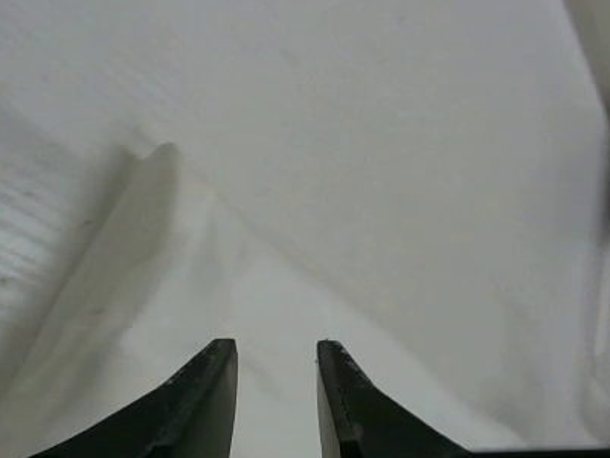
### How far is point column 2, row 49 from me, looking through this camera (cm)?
15.4 cm

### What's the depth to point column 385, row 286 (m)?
0.296 m

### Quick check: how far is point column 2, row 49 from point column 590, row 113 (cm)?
59.9 cm

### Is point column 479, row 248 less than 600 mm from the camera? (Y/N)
Y

